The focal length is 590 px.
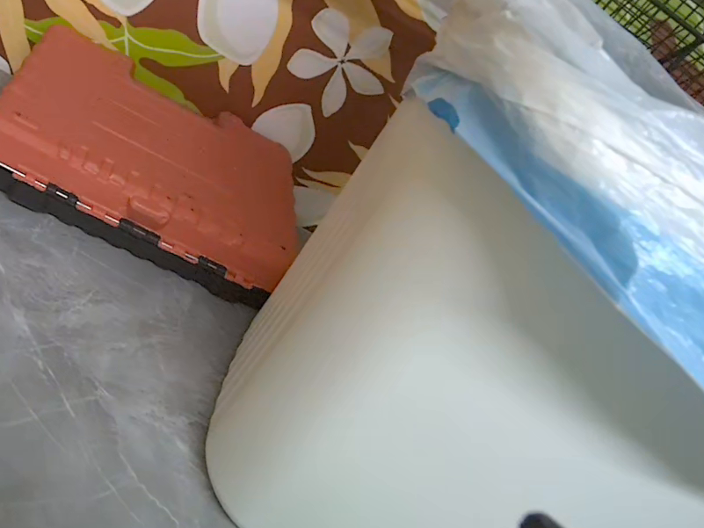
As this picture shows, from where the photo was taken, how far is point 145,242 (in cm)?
43.2

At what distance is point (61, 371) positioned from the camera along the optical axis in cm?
34.3

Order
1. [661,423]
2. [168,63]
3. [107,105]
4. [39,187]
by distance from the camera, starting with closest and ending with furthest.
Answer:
[661,423], [39,187], [107,105], [168,63]

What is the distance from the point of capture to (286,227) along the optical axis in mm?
504

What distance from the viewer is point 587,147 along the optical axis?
0.190 m

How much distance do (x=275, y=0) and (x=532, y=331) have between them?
0.397 meters

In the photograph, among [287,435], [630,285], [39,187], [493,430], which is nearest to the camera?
[630,285]

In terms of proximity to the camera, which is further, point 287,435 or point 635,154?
point 287,435

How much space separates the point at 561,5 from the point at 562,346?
0.115 metres

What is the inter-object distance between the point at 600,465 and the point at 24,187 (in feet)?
1.225

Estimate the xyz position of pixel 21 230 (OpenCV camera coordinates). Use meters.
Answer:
(-0.239, -0.022, 0.387)

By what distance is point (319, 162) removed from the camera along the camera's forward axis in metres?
0.633

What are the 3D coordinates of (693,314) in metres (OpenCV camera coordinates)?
(0.091, 0.012, 0.193)

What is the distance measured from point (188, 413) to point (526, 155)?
0.917 ft

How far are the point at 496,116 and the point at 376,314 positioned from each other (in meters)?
0.096

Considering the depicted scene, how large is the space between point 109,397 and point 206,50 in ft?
1.081

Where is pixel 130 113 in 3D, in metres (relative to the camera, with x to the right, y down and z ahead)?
(-0.188, -0.119, 0.467)

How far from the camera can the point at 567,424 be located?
26.3 cm

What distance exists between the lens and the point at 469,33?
23.0 centimetres

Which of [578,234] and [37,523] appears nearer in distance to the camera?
[578,234]

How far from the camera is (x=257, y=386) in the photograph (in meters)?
0.332

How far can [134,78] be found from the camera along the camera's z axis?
0.540m

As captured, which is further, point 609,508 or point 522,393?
point 609,508
